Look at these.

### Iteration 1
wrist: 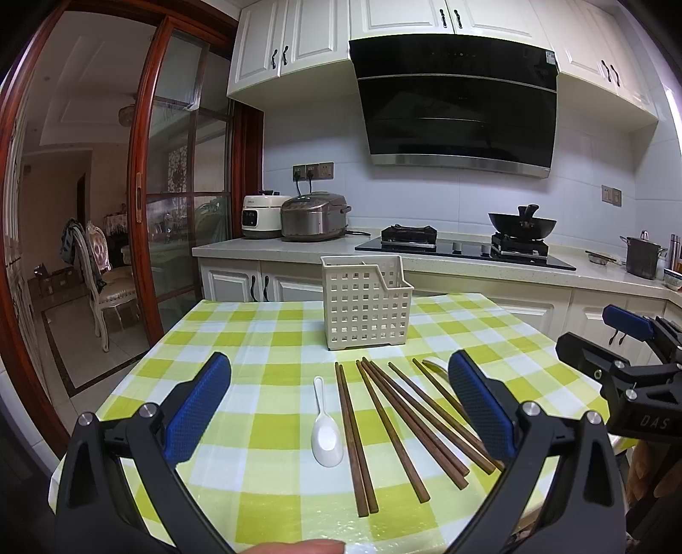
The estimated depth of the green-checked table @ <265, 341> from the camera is 18 in.
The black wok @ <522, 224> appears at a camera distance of 30 in.

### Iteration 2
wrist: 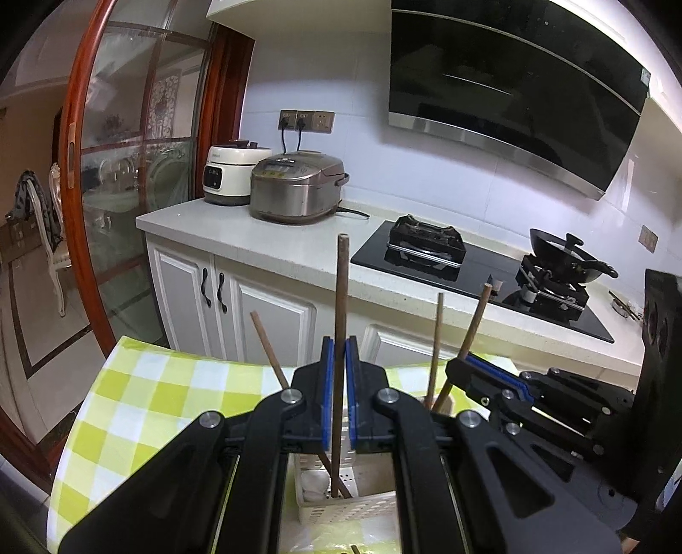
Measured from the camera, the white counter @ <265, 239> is 26 in away.

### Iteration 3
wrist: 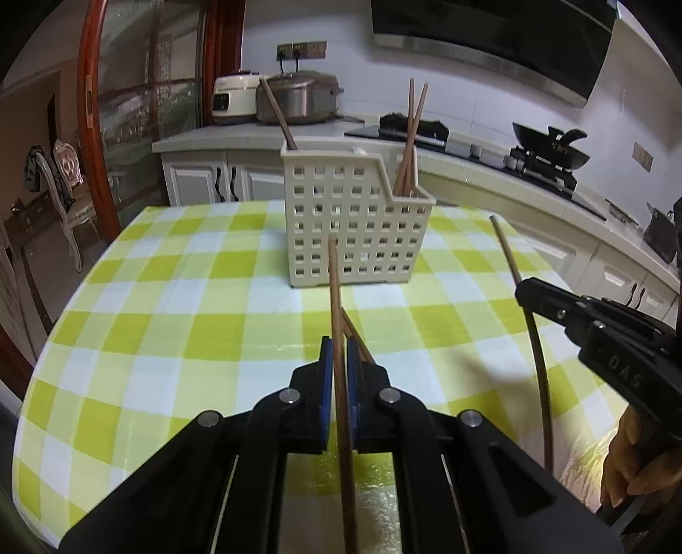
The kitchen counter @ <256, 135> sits 25 in from the camera.

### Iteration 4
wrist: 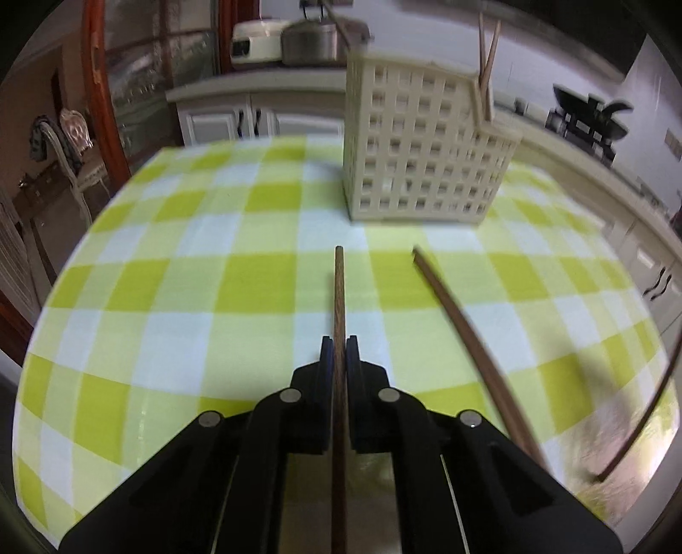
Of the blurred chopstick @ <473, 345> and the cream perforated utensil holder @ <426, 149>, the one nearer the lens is the blurred chopstick.

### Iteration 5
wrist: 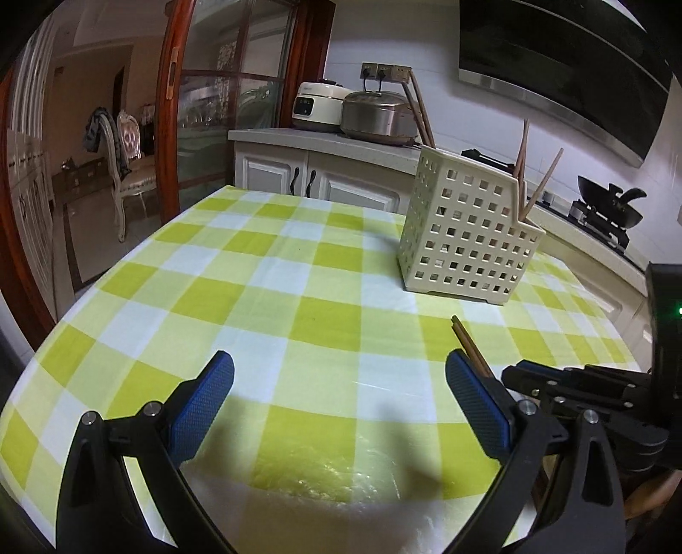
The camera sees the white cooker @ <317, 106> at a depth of 35 in.
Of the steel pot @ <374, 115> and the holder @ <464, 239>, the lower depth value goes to the holder.
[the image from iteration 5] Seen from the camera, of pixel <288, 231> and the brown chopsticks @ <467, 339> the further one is pixel <288, 231>.

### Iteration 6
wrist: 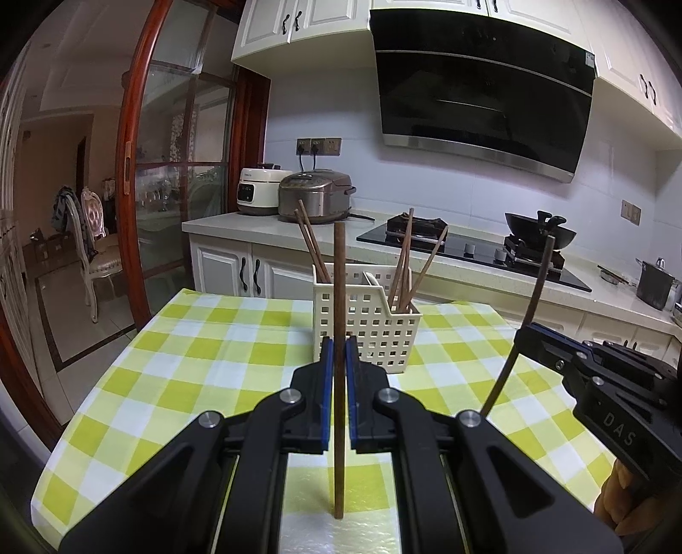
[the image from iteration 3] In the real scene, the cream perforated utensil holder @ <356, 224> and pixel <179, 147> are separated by 33 in, point to point.
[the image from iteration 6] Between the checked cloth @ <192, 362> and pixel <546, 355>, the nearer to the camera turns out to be pixel <546, 355>.
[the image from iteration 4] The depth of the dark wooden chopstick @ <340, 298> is 6 in.
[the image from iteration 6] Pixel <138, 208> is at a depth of 34 in.
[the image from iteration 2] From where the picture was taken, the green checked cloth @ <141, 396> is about 11 in away.
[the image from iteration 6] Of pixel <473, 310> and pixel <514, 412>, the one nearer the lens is pixel <514, 412>.
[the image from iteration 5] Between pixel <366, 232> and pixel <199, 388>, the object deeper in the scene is pixel <366, 232>.
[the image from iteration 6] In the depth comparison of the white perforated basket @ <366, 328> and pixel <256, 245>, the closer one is the white perforated basket @ <366, 328>.
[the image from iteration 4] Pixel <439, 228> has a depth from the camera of 9 in.
